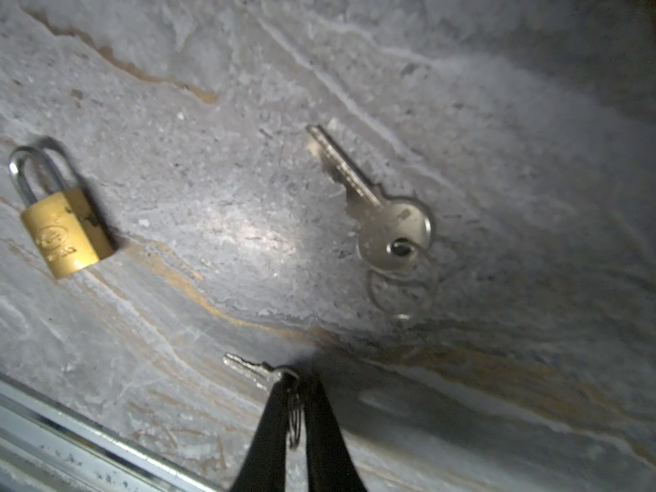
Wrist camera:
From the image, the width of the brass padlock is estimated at 22 mm.
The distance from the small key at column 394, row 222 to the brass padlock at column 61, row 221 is 105 mm.
